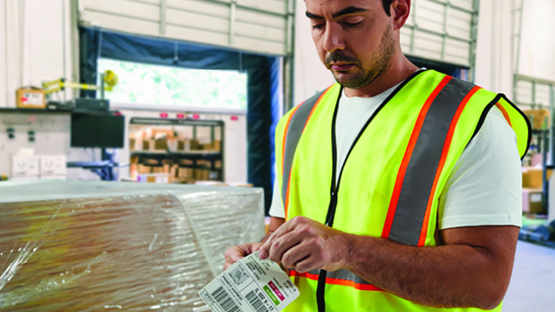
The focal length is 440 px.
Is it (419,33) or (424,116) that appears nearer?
(424,116)

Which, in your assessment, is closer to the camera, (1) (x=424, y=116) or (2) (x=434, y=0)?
(1) (x=424, y=116)

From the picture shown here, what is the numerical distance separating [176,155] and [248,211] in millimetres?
4943

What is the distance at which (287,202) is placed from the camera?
1.11 metres

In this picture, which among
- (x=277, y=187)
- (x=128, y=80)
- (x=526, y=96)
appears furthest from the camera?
(x=526, y=96)

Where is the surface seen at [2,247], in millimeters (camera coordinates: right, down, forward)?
(-879, 291, 1380)

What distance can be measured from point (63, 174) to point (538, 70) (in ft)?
32.5

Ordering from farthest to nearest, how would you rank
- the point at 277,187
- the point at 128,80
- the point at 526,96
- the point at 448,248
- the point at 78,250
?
the point at 526,96 > the point at 128,80 > the point at 78,250 > the point at 277,187 > the point at 448,248

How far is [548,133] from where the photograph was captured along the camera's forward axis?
31.3 feet

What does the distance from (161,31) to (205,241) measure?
4084 millimetres

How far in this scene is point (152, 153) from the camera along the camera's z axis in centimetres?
648

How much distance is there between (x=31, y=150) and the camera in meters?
4.20

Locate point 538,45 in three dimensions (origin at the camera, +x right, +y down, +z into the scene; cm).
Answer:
(577, -244, 989)

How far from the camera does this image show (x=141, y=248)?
170 centimetres

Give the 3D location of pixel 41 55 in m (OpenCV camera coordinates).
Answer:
(-2.36, -1.00, 4.37)

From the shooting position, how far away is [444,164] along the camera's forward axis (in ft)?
2.75

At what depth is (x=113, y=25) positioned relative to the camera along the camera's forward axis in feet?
16.2

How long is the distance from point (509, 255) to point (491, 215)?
85 mm

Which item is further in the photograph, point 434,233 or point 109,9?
point 109,9

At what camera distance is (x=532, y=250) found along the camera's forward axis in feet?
18.9

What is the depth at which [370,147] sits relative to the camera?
93cm

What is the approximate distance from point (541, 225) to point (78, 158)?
6.01 m

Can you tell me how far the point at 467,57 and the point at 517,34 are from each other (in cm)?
149
